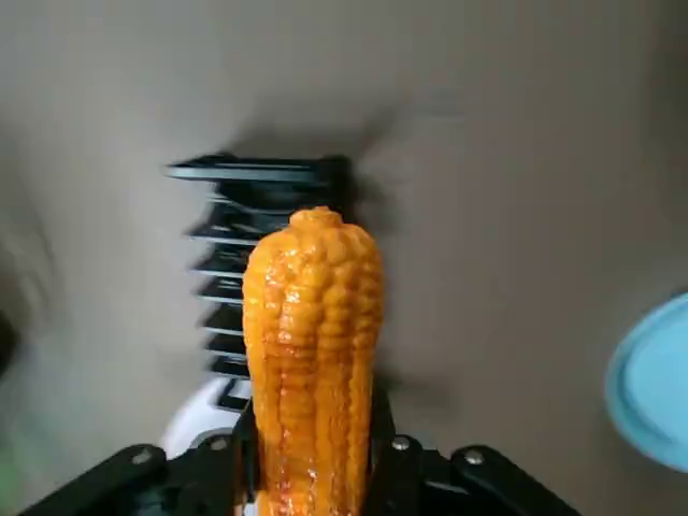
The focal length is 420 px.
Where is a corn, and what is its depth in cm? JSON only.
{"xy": [314, 273], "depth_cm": 11.0}
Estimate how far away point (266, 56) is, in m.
0.335
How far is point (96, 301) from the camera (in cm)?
48.1
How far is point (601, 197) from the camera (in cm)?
31.6
